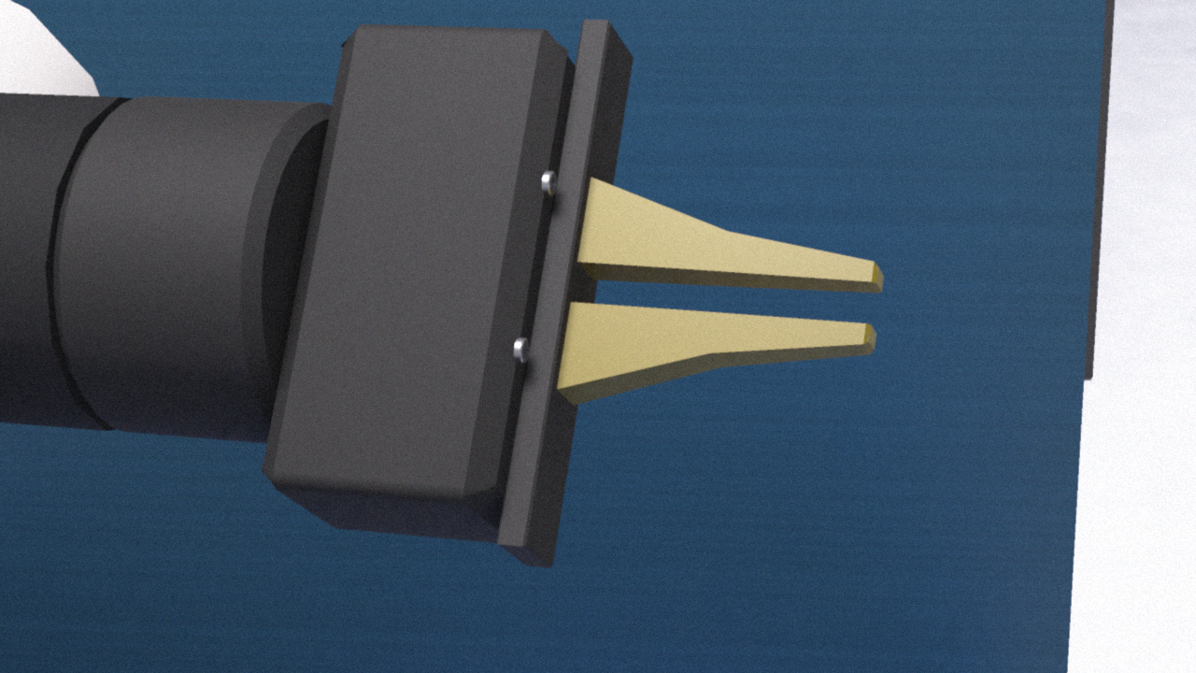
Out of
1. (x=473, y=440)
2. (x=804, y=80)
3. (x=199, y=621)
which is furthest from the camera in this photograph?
(x=199, y=621)

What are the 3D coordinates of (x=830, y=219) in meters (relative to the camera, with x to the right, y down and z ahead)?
(0.071, -0.036, 0.823)

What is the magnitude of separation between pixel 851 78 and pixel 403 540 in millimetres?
227

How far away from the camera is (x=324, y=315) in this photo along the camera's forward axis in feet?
1.712

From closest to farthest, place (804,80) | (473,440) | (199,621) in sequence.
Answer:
(473,440), (804,80), (199,621)

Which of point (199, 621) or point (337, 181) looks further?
point (199, 621)

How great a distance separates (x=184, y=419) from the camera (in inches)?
21.10

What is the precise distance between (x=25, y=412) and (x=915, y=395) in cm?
36.9

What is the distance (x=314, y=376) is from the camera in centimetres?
51.8

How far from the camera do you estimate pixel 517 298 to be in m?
0.515

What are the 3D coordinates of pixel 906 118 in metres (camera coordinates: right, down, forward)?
(0.092, -0.065, 0.803)

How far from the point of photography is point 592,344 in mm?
518

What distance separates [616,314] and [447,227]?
0.037 metres

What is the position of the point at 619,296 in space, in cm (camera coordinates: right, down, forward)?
(0.7, -1.2, 84.5)

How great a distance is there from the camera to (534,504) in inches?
20.06

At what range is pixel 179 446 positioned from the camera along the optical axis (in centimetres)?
89.3

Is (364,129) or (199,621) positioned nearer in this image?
(364,129)

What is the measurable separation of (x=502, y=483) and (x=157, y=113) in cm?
10.5

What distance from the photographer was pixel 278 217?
52.1cm

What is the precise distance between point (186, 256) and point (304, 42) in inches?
12.05

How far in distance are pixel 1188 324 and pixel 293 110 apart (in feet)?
6.554

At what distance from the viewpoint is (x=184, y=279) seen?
51.7cm
